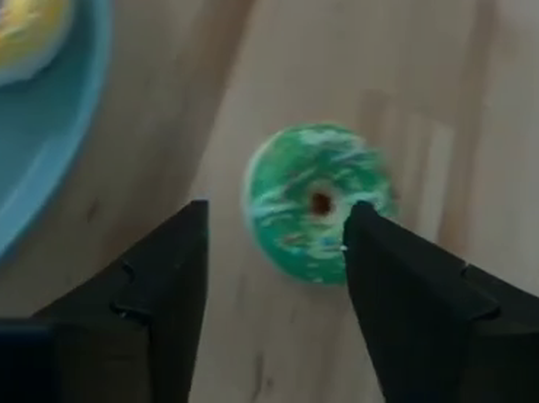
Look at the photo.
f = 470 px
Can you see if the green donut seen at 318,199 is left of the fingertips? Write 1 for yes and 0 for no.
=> 0
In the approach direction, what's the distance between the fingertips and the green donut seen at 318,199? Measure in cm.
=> About 2.9cm
